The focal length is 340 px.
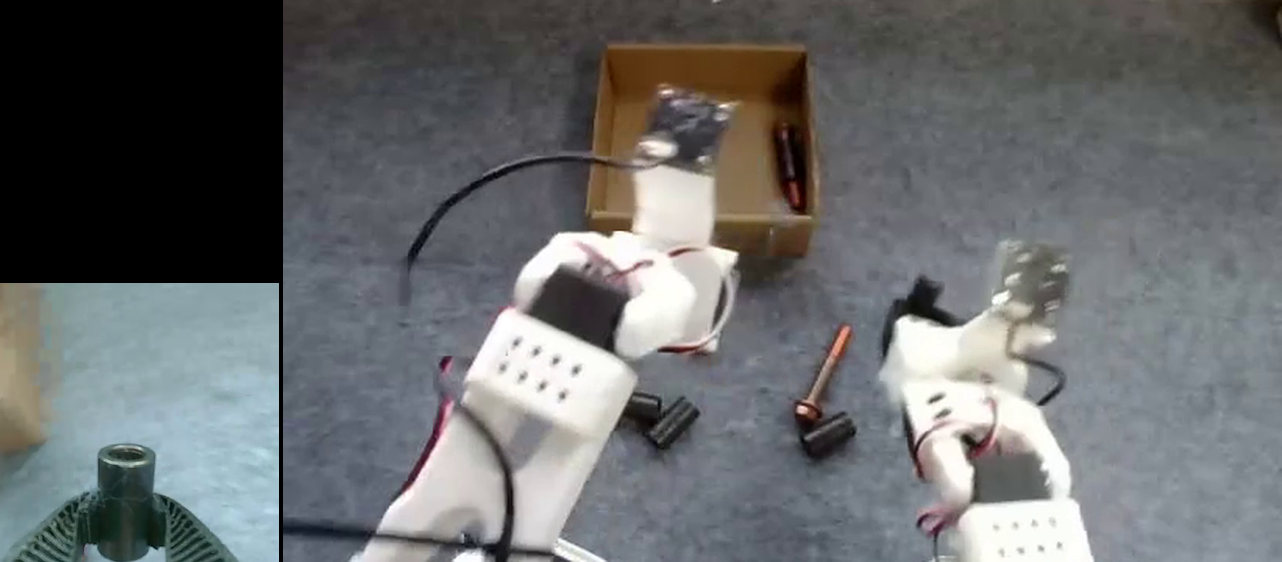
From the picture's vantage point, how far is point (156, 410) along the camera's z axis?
0.703 feet

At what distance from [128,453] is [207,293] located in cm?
17.6

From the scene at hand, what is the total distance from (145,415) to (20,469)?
3.39 inches

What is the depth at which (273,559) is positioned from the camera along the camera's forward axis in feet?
0.524

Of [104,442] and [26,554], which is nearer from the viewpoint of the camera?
[26,554]

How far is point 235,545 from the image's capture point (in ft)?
0.547

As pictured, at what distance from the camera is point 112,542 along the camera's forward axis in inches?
4.37

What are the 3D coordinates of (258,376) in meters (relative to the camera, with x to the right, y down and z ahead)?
(0.072, -0.028, 0.208)

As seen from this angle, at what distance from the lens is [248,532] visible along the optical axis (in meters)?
0.168

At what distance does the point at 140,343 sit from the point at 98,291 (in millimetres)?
69

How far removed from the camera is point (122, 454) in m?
0.118

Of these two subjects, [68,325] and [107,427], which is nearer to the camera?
[107,427]

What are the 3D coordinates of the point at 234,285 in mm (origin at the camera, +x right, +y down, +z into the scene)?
(68, -98, 247)

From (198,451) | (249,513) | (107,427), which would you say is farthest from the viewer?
(107,427)

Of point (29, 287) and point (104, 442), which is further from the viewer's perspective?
point (29, 287)

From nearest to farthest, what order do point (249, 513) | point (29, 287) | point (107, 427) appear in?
point (249, 513), point (107, 427), point (29, 287)

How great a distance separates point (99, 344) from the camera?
25.3 centimetres

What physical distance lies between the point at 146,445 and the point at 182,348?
7.3 centimetres

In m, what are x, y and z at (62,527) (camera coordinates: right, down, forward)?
(-0.023, 0.031, 0.101)

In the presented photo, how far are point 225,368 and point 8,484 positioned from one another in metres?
0.154

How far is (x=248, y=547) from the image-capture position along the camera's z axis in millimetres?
165

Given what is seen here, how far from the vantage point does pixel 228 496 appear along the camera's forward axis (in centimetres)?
17.9

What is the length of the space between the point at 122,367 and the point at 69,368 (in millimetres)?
41
